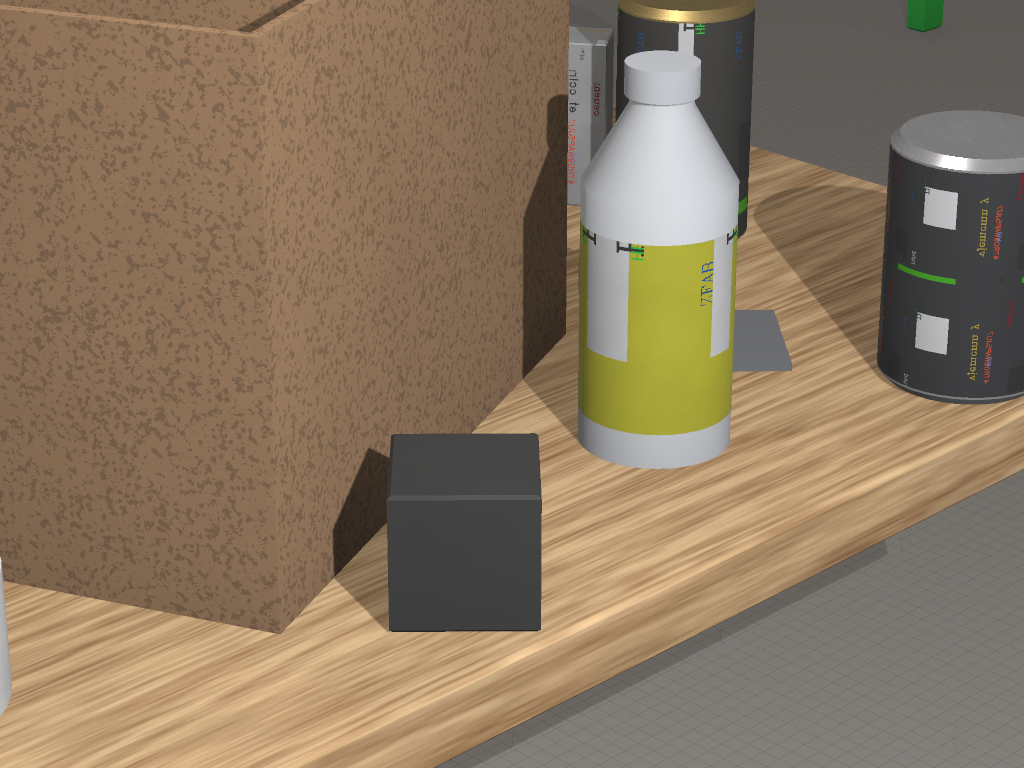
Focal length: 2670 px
[INFO] the cube @ [464, 532] distance from viewpoint: 94 cm
[INFO] distance from camera to the can @ [955, 258]: 111 cm
[INFO] measured distance the cube @ [464, 532] to the bottle @ [657, 276]: 16 cm
